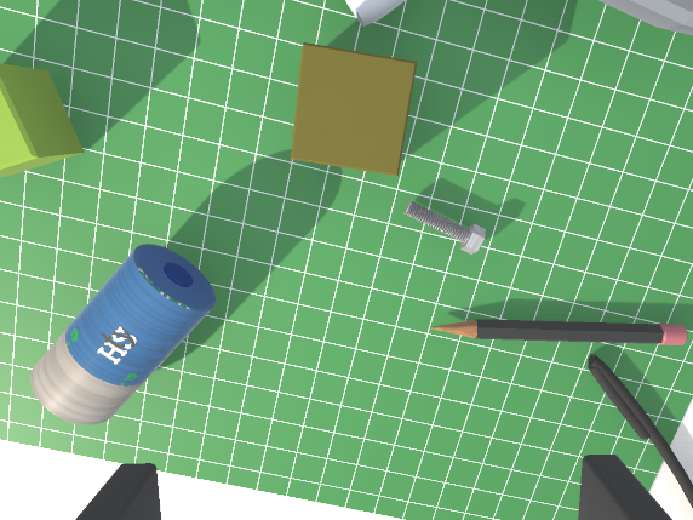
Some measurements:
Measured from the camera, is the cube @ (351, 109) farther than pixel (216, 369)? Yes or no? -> No
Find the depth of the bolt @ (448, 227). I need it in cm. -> Around 18.8 cm
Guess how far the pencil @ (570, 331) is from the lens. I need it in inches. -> Around 7.7 in
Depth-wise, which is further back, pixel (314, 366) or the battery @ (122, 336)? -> Pixel (314, 366)
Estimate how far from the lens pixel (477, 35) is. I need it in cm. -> Around 17.7 cm
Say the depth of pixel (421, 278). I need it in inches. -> Around 7.9 in
